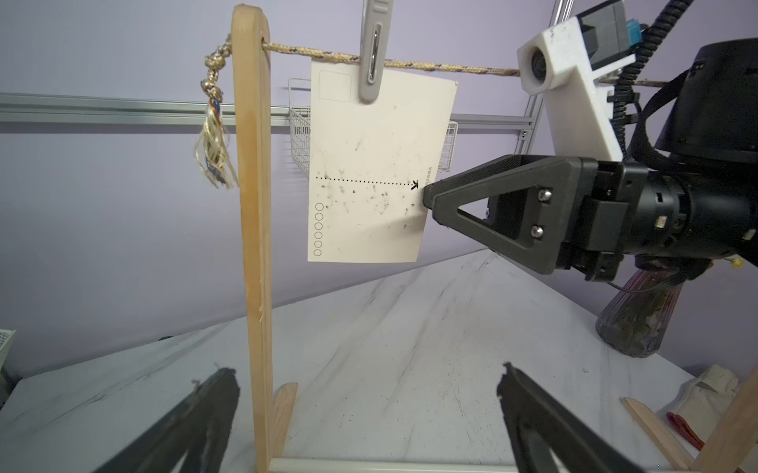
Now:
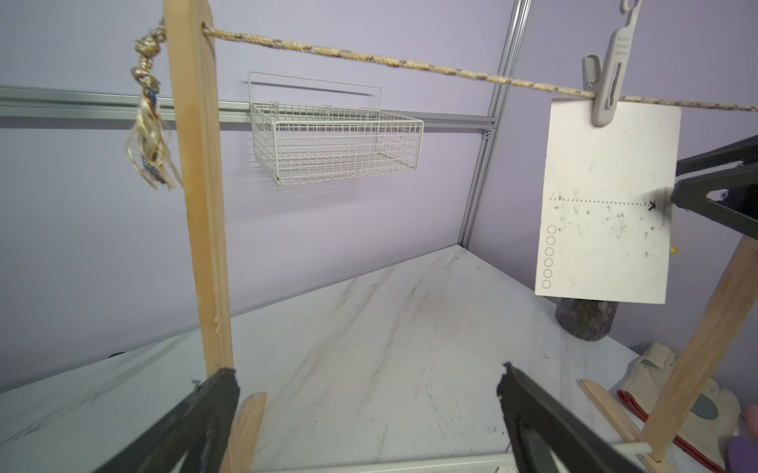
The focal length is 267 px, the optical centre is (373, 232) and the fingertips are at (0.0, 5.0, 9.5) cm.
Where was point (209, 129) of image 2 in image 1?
[263, 133]
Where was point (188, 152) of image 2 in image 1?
[245, 155]
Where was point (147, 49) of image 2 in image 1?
[215, 63]
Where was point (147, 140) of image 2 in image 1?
[211, 145]
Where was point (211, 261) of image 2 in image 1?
[262, 254]
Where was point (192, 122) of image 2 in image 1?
[250, 127]
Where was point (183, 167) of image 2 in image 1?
[240, 168]
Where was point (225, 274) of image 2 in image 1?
[269, 267]
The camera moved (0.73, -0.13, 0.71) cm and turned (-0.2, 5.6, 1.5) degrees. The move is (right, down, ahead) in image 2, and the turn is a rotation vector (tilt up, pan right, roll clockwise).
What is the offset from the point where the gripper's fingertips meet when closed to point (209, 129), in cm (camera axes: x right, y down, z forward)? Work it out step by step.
Same point in image 1: (263, 133)
Lens distortion: small
With the camera's turn undone = (263, 133) rotated by (0.2, -5.6, -1.5) degrees = (228, 131)
Parallax in x = 228 - 209 = 19 px
Pixels from centre = 228 - 373 = -145 px
Depth = (focal length × move right - pixels from centre × move ahead) / parallax = (267 × 0.73 - (-145) × 0.71) / 19 = (194.91 - (-102.95)) / 19 = 297.86 / 19 = 15.7 cm
Right of the camera ≈ -9.7 cm
Down from the camera ≈ -5.7 cm
Offset = (right, down, depth) - fingertips = (-9.7, -5.7, 15.7) - (0.0, 5.0, 9.5) = (-9.7, -10.7, 6.2) cm
If I closed now, would that point be between the fingertips? no
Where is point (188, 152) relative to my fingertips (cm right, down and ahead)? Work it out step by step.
Same point in image 1: (245, 155)
Lens distortion: small
With the camera's turn undone = (245, 155) rotated by (0.2, -5.6, -1.5) degrees = (209, 154)
Parallax in x = 209 - 188 = 21 px
Pixels from centre = 209 - 373 = -164 px
Depth = (focal length × move right - pixels from centre × move ahead) / parallax = (267 × 0.73 - (-164) × 0.71) / 21 = (194.91 - (-116.44)) / 21 = 311.35 / 21 = 14.8 cm
Right of the camera ≈ -10.3 cm
Down from the camera ≈ -4.2 cm
Offset = (right, down, depth) - fingertips = (-10.3, -4.2, 14.8) - (0.0, 5.0, 9.5) = (-10.3, -9.2, 5.3) cm
If I closed now, would that point be between the fingertips? no
